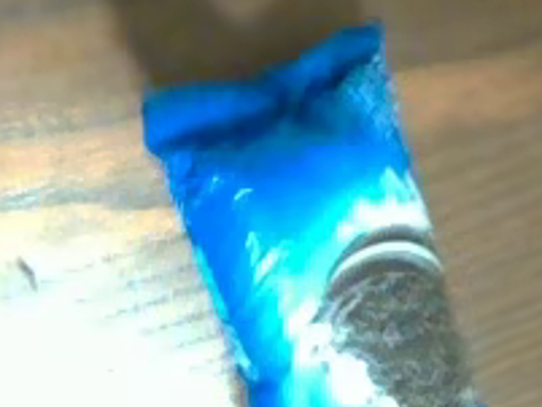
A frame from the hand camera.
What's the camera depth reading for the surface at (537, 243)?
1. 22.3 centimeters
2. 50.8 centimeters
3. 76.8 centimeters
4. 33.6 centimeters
1
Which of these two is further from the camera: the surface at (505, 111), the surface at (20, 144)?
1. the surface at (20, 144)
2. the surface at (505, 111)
2
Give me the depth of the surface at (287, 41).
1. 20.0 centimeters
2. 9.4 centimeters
1
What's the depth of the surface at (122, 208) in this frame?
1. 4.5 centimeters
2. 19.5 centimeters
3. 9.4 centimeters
2
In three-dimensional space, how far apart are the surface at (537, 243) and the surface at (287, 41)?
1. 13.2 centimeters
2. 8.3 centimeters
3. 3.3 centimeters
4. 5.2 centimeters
2
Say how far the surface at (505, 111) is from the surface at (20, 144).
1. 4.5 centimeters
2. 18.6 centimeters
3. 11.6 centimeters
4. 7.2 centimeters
3
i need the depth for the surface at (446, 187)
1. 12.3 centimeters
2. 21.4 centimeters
2
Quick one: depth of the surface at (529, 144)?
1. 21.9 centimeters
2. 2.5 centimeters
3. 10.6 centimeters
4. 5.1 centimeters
1
